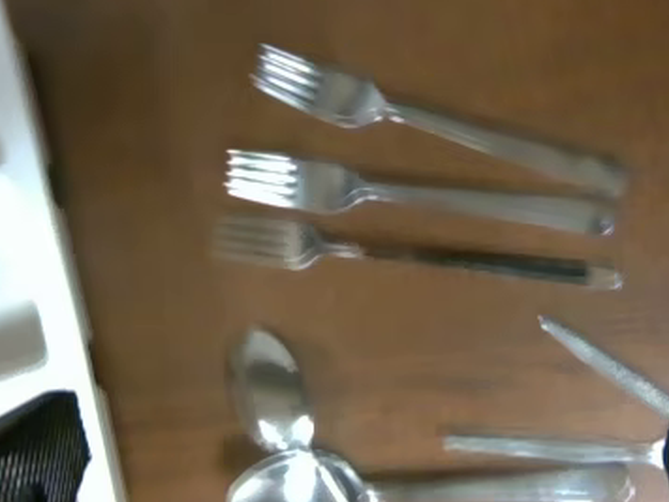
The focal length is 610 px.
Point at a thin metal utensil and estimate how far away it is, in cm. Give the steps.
Position in the image: (271, 241)
Opposite edges: (216, 234), (616, 288)
Size in the image = √((616 − 216)² + (288 − 234)²) = 404 px
Real size ≈ 20.6 cm
Depth = focal length × real size / size in the image = 610 × 20.6 / 404 = 31.1 cm
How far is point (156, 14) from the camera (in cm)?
34.8
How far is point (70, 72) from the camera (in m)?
0.353
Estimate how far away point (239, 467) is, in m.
0.315
